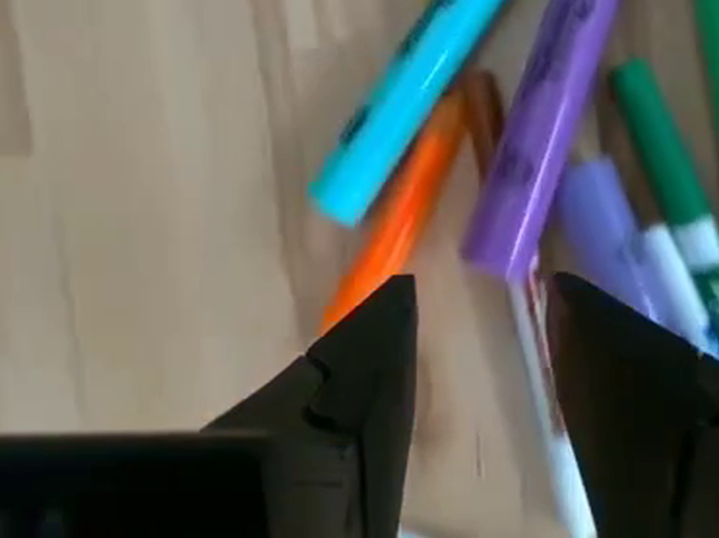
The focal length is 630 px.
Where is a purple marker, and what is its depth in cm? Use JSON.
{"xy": [535, 132], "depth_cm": 15.6}
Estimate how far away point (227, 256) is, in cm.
19.6
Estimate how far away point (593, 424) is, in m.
0.082
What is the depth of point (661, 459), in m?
0.064
